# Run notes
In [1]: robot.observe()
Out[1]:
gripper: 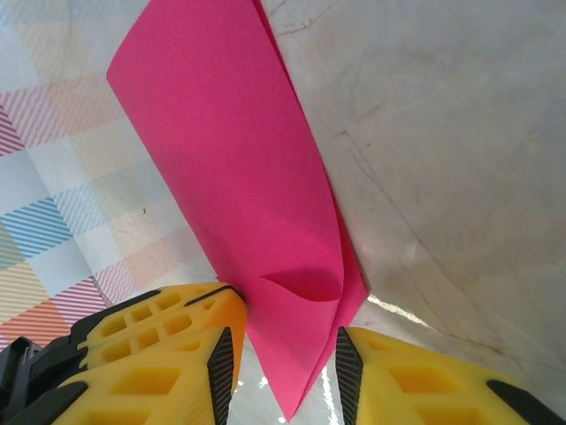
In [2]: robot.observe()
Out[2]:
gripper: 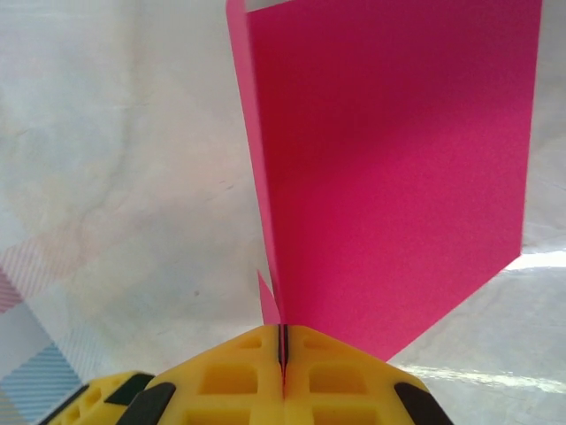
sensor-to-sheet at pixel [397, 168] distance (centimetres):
12.2
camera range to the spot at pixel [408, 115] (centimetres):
11.3
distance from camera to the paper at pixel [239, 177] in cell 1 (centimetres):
11.6
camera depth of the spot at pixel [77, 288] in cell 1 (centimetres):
66.0
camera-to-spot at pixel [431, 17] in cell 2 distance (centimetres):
9.9
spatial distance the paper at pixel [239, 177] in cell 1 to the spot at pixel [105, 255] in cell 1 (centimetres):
36.1
